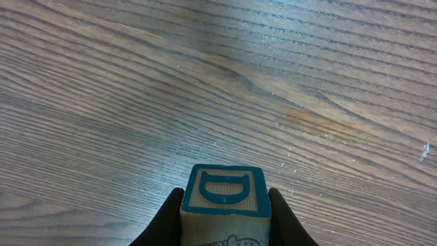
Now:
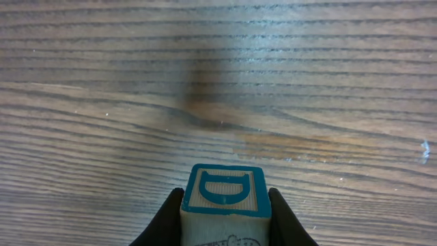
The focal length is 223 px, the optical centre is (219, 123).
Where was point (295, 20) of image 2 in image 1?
[358, 19]
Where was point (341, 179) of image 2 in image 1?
[353, 160]
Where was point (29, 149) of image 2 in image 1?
[102, 82]
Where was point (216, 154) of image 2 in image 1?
[260, 119]
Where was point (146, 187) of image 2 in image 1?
[194, 135]
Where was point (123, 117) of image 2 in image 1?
[191, 71]
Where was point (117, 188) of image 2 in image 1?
[169, 131]
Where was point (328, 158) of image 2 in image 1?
[348, 141]
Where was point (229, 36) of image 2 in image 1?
[299, 21]
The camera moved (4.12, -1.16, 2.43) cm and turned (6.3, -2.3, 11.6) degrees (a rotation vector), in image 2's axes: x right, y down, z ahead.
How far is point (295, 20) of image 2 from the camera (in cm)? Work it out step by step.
Match in image 1: (358, 19)
Lens distortion: small
With the camera's turn undone = (358, 19) rotated by (-6.3, 2.3, -11.6) degrees = (342, 20)
Disparity in x = 342 - 295 = 47 px
Pixels from centre = 342 - 219 = 123 px
Depth = (focal length * move right - pixels from centre * move ahead) / disparity = (223 * 4.12 - 123 * 2.43) / 47 = (918.76 - 298.89) / 47 = 619.87 / 47 = 13.2 cm
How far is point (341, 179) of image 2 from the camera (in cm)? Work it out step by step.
Match in image 1: (353, 160)
Lens distortion: small
With the camera's turn undone = (353, 160) rotated by (-6.3, 2.3, -11.6) degrees = (376, 157)
Disparity in x = 376 - 341 = 35 px
Pixels from centre = 376 - 219 = 157 px
Depth = (focal length * move right - pixels from centre * move ahead) / disparity = (223 * 4.12 - 157 * 2.43) / 35 = (918.76 - 381.51) / 35 = 537.25 / 35 = 15.3 cm
